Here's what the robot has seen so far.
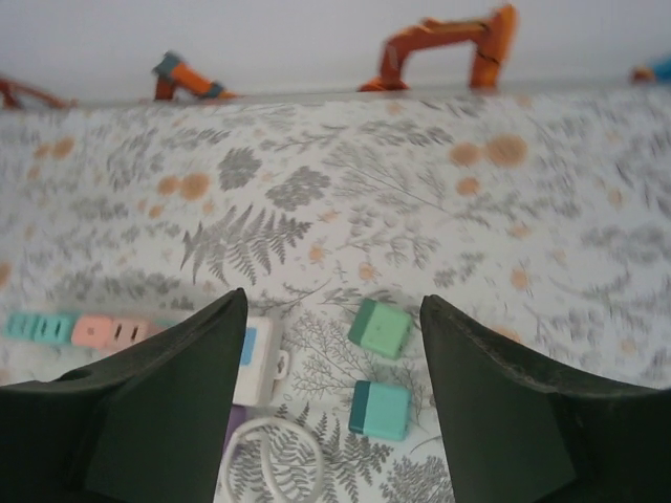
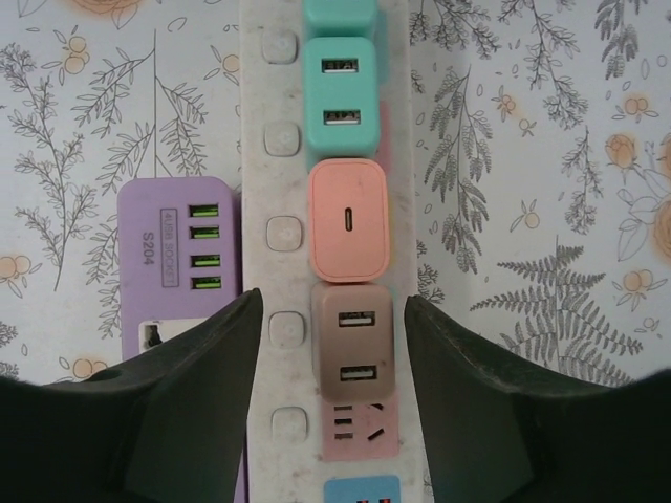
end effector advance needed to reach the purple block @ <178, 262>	2.8cm
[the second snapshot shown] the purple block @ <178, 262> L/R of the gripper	Left
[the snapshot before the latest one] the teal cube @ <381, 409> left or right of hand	Right
